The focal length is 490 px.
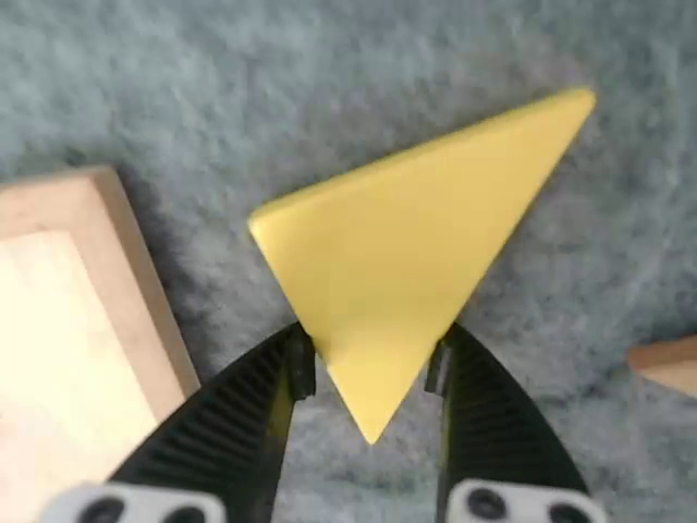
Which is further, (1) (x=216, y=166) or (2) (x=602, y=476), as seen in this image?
(2) (x=602, y=476)

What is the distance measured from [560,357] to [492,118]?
0.200 feet

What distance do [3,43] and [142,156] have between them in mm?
32

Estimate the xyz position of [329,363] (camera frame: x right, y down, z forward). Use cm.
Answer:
(-0.7, 2.5, 12.3)

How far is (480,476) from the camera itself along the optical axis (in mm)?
81

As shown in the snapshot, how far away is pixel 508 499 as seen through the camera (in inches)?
2.83

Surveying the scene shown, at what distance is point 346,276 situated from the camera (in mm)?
107

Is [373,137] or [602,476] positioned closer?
[373,137]

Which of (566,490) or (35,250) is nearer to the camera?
(566,490)

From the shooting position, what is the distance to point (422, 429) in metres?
0.133

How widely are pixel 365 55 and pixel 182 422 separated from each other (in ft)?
0.247

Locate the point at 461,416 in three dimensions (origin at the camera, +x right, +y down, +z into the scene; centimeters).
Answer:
(2.0, 3.0, 9.5)

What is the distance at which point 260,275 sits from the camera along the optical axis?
113mm

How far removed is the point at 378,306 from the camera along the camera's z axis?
0.366ft

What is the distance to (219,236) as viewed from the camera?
0.109m

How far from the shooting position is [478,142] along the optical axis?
0.309 feet

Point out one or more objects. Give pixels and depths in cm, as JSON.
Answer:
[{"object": "yellow triangle", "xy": [414, 241], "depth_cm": 10.1}]

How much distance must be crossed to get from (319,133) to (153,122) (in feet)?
0.109
